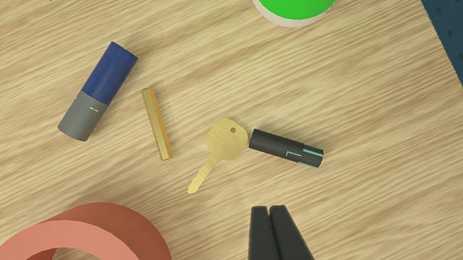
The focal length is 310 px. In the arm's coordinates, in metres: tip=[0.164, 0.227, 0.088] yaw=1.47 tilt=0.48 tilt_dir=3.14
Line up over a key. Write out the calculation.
Key: pixel (221, 147)
Spot straight below the gripper: (251, 172)
Gap right in the picture ~ -0.021 m
Gap up in the picture ~ 0.019 m
Picture right, in the arm's axes = (cos(yaw), sin(yaw)) = (cos(1.47), sin(1.47)) = (0.101, 0.995)
Picture up, in the arm's axes = (-sin(yaw), cos(yaw)) = (-0.995, 0.101)
Move = gap right * picture right + gap up * picture up = -0.021 * (0.101, 0.995) + 0.019 * (-0.995, 0.101) = (-0.021, -0.019) m
Target = tip + move = (0.164, 0.227) + (-0.021, -0.019) = (0.143, 0.208) m
Length of the move = sqrt((-0.021)**2 + (-0.019)**2) = 0.028 m
Lined up already (within 0.02 m)? 0.028 >= 0.02, so no
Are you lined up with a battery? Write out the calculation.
Battery: pixel (286, 148)
Spot straight below the gripper: (251, 172)
Gap right in the picture ~ 0.023 m
Gap up in the picture ~ 0.017 m
Picture right, in the arm's axes = (cos(yaw), sin(yaw)) = (cos(1.47), sin(1.47)) = (0.101, 0.995)
Picture up, in the arm's axes = (-sin(yaw), cos(yaw)) = (-0.995, 0.101)
Move = gap right * picture right + gap up * picture up = 0.023 * (0.101, 0.995) + 0.017 * (-0.995, 0.101) = (-0.015, 0.025) m
Target = tip + move = (0.164, 0.227) + (-0.015, 0.025) = (0.149, 0.252) m
Length of the move = sqrt((-0.015)**2 + 0.025**2) = 0.029 m
Lined up (within 0.02 m)? 0.029 >= 0.02, so no
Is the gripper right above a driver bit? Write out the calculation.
Driver bit: pixel (157, 123)
Spot straight below the gripper: (251, 172)
Gap right in the picture ~ -0.065 m
Gap up in the picture ~ 0.038 m
Picture right, in the arm's axes = (cos(yaw), sin(yaw)) = (cos(1.47), sin(1.47)) = (0.101, 0.995)
Picture up, in the arm's axes = (-sin(yaw), cos(yaw)) = (-0.995, 0.101)
Move = gap right * picture right + gap up * picture up = -0.065 * (0.101, 0.995) + 0.038 * (-0.995, 0.101) = (-0.044, -0.061) m
Target = tip + move = (0.164, 0.227) + (-0.044, -0.061) = (0.120, 0.166) m
Length of the move = sqrt((-0.044)**2 + (-0.061)**2) = 0.075 m
Lined up (within 0.02 m)? 0.075 >= 0.02, so no
